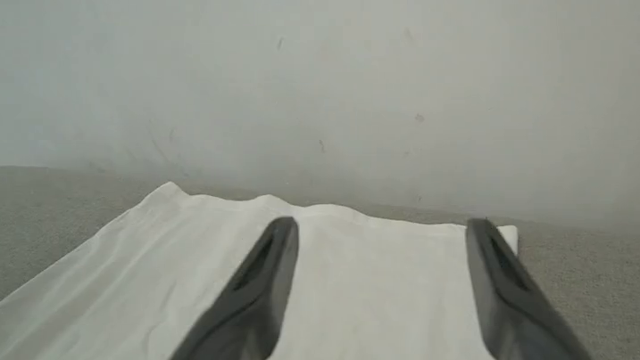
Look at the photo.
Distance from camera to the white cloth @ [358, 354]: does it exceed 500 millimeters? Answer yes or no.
no
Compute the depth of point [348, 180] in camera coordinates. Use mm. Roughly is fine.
573 millimeters
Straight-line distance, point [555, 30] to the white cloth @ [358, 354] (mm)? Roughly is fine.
324 millimeters
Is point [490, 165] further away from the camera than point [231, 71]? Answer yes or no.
no
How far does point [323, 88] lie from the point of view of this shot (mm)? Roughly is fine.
511 millimeters
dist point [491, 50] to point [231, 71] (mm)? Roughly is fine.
305 millimeters
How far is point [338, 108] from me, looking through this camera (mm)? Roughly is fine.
518 millimeters
